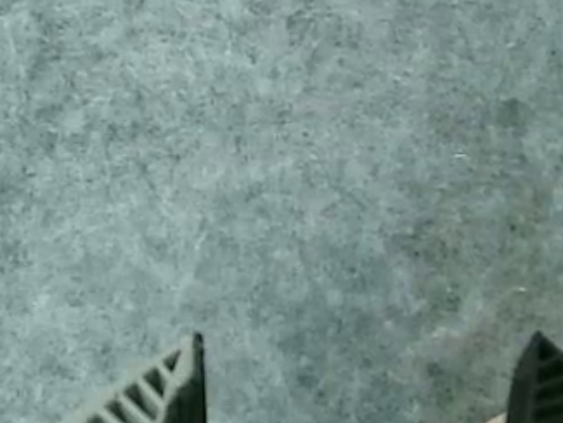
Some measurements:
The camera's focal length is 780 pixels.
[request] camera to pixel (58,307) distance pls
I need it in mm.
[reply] 187 mm.
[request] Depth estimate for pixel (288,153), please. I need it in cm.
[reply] 20.0 cm.
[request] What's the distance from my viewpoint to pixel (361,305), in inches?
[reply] 7.4 in.
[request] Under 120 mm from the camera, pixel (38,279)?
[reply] No.
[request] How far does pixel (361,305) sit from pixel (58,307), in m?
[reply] 0.073 m.
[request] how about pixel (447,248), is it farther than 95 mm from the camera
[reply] Yes.
